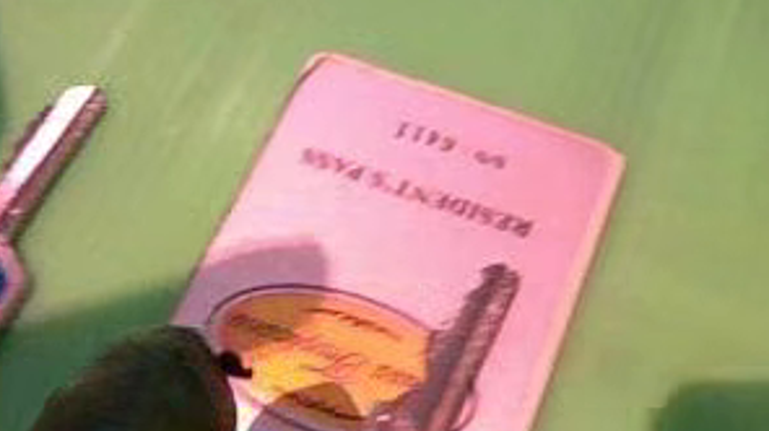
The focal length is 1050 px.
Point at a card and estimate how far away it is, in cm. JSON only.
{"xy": [393, 188], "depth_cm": 15.1}
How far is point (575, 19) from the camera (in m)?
0.168
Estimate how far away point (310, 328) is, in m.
0.140
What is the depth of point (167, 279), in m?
0.145
